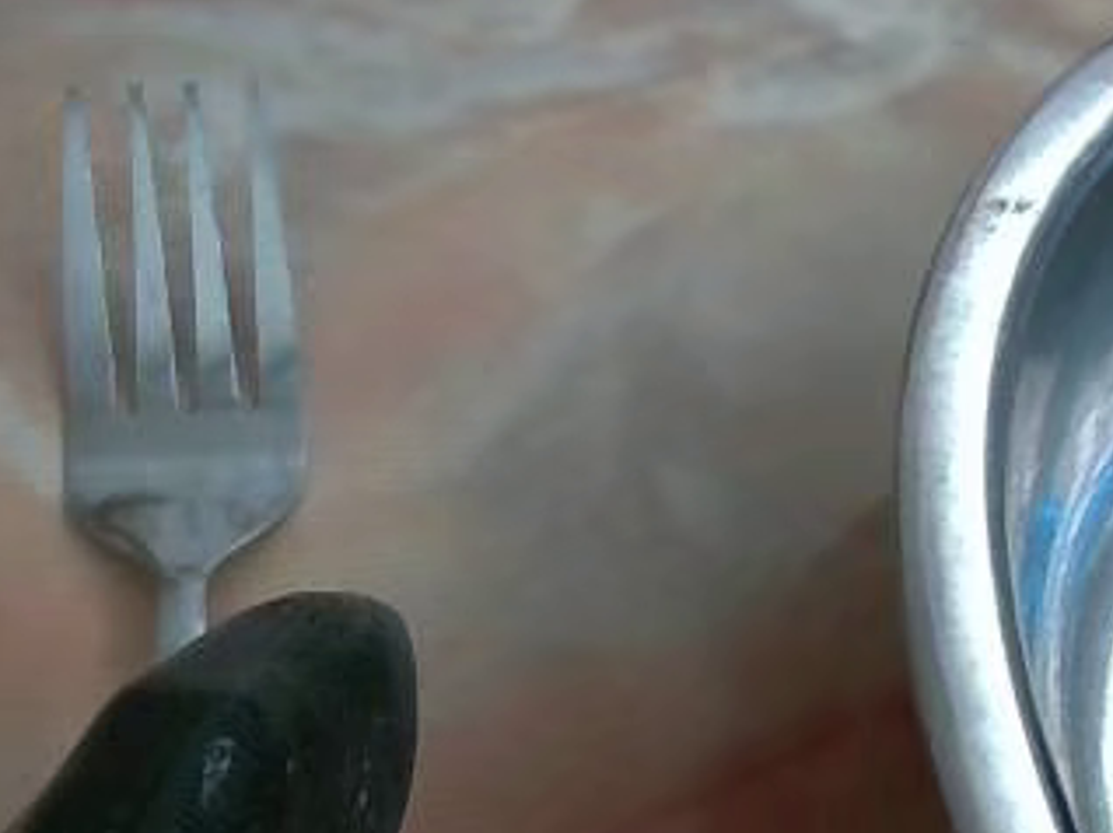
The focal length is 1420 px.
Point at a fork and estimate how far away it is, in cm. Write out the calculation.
Position in the image: (183, 418)
Opposite edges: (65, 370), (300, 366)
Span in the image = √((300 − 65)² + (370 − 366)²) = 235 px
True span ≈ 2.3 cm
Depth = focal length × true span ÷ span in the image = 1420 × 2.3 ÷ 235 = 13.9 cm
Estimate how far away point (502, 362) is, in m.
0.155
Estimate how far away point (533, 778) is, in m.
0.130
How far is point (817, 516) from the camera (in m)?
0.151
